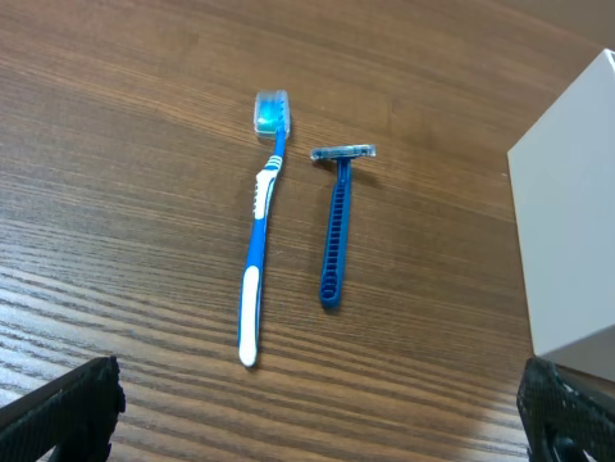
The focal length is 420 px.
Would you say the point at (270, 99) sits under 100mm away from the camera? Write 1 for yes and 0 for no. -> 0
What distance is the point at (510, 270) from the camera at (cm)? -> approximately 28cm
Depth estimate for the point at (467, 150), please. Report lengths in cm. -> approximately 34cm
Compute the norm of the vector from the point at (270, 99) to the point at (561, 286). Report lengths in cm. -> approximately 22cm
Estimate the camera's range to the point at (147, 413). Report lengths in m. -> approximately 0.18m
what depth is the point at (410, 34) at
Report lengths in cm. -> approximately 43cm
